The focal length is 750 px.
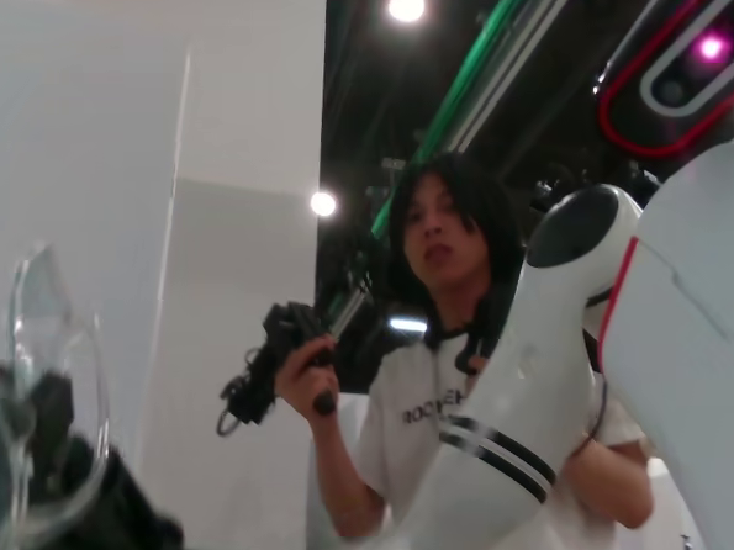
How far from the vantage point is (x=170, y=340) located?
1.844 m

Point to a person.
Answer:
(441, 391)

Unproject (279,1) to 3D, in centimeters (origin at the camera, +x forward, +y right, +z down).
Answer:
(250.7, -29.0, -90.5)

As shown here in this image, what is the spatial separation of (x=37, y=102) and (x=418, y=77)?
389.1 cm

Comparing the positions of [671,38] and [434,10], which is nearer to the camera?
[671,38]

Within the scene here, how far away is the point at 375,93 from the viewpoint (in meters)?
4.743

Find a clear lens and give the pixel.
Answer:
(40, 391)

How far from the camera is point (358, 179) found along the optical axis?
5.506 metres

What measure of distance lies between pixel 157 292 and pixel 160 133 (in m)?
0.217

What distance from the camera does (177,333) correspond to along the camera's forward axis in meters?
1.857

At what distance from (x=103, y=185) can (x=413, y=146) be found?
4.385 metres

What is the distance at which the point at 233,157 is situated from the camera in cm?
214.5

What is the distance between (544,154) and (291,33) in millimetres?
2704

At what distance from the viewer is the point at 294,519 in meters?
1.676

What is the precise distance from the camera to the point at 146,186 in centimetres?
89.2

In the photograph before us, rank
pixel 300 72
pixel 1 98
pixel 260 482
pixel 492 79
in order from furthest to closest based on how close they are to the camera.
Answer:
pixel 492 79 > pixel 300 72 > pixel 260 482 > pixel 1 98

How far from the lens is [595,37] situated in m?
3.954

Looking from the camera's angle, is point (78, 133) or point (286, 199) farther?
point (286, 199)

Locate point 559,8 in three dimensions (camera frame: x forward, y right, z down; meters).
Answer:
(3.171, 0.796, -1.107)
